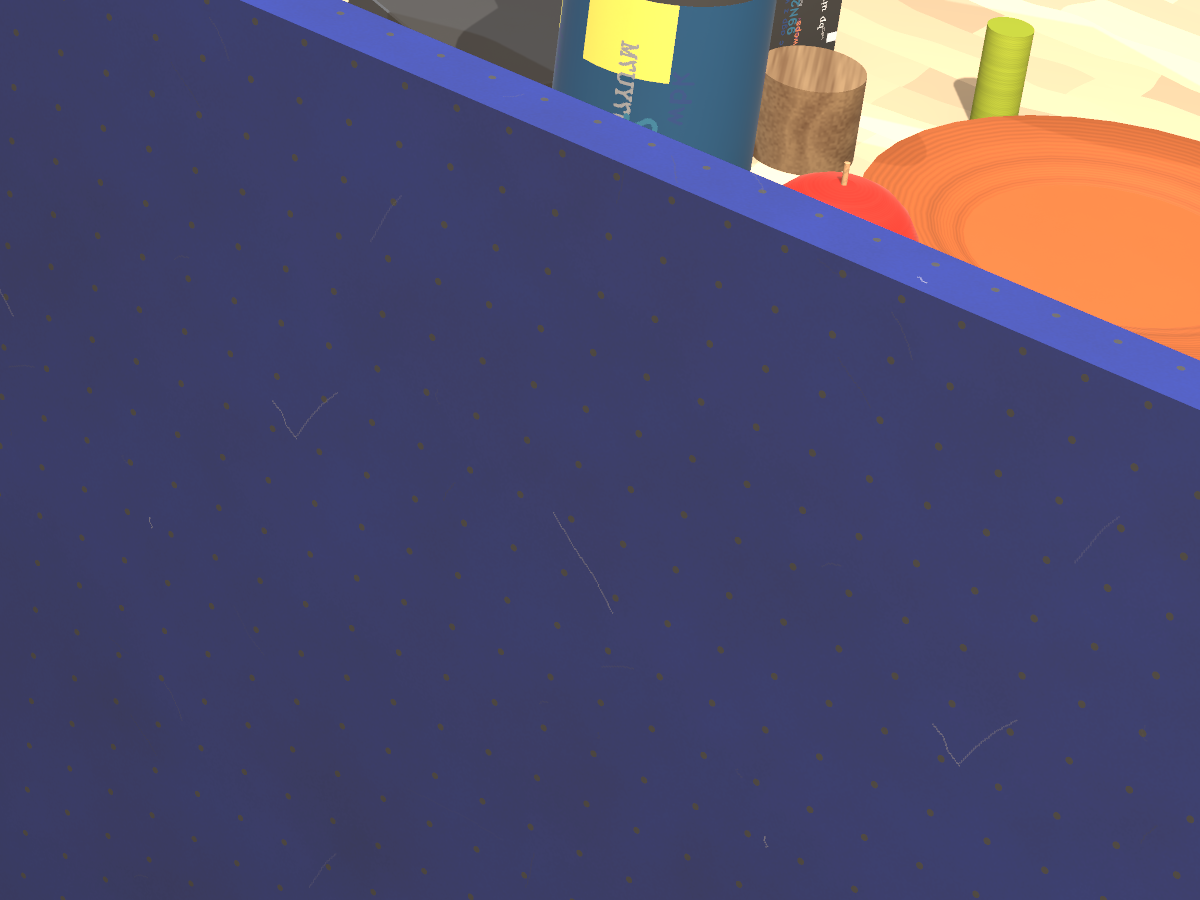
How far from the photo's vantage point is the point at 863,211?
154.7 cm

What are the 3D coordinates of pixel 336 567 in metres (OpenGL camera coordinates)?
(-0.069, -0.031, -0.972)

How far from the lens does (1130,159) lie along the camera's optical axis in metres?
1.750

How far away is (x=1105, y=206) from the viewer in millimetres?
1719

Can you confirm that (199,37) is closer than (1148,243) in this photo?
Yes

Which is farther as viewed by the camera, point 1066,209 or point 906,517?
point 1066,209

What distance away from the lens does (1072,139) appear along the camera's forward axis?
1757 mm

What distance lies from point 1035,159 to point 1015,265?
10.2 cm

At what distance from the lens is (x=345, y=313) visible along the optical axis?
936 millimetres

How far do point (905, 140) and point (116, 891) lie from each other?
761 millimetres

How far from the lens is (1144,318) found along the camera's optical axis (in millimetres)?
1627

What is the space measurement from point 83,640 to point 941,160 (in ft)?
2.516

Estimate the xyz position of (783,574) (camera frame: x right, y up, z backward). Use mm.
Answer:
(44, -30, -882)

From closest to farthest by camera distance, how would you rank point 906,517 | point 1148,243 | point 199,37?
point 906,517 < point 199,37 < point 1148,243

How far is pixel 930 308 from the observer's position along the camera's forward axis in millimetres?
827

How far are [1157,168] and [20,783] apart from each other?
0.824m

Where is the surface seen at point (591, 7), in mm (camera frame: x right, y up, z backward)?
(-3, 180, -1502)

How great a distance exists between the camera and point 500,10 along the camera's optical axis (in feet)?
5.701

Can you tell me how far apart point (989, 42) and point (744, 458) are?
3.023 feet

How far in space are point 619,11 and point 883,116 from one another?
31.9 cm

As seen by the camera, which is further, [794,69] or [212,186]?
[794,69]

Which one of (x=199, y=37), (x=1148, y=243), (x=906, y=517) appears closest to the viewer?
(x=906, y=517)

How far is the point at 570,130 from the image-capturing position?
877mm
